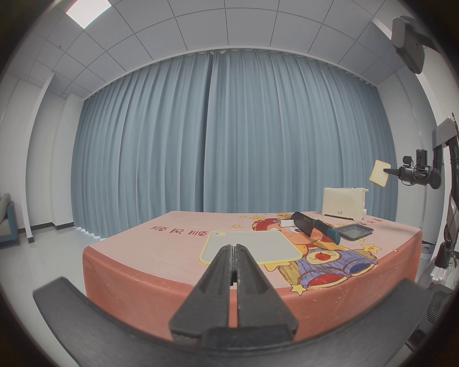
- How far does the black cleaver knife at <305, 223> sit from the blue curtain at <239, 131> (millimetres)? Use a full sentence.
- The blue curtain at <239, 131> and the black cleaver knife at <305, 223> sit about 1097 mm from each other.
